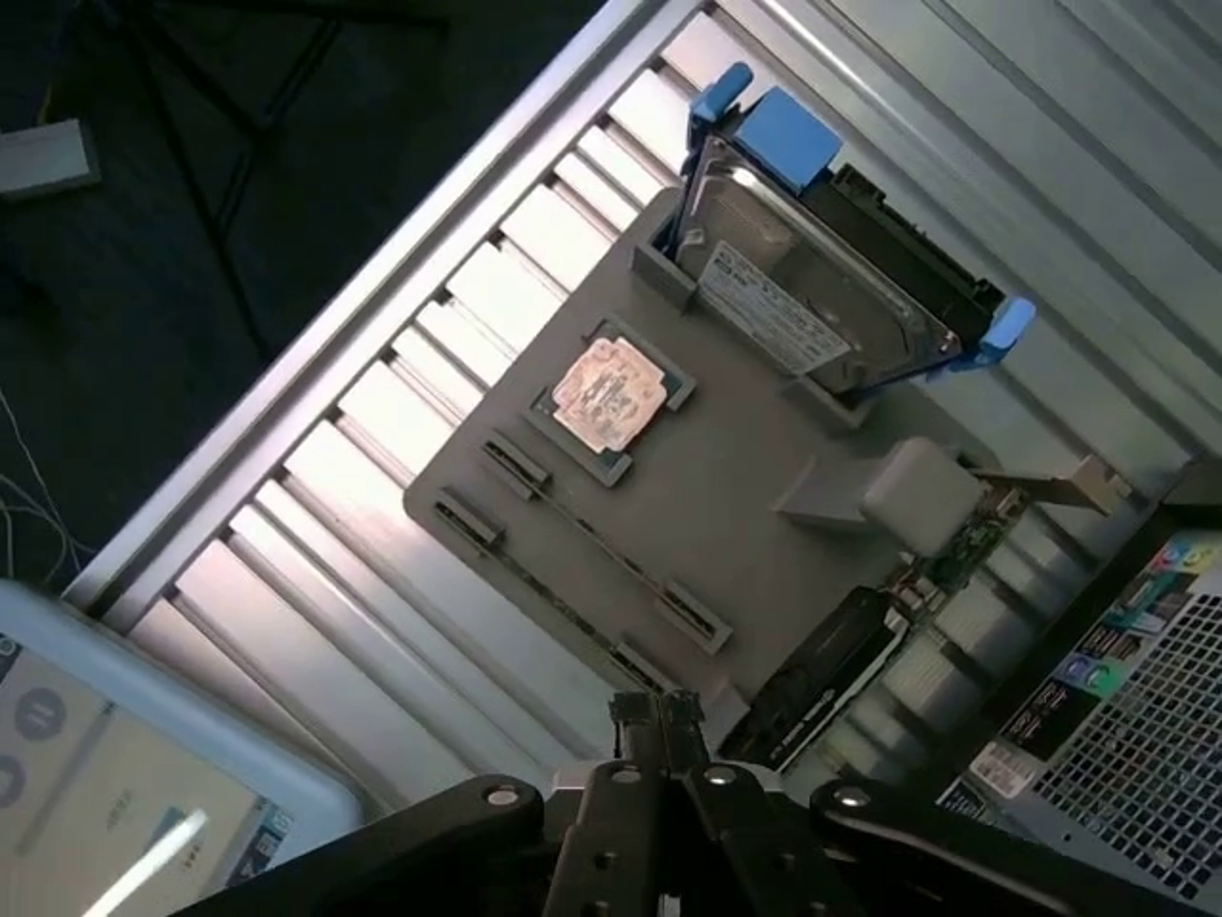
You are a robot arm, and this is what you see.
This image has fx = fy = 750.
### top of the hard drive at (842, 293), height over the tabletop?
Approximately 6.1 in

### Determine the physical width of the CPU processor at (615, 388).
Approximately 2.5 in

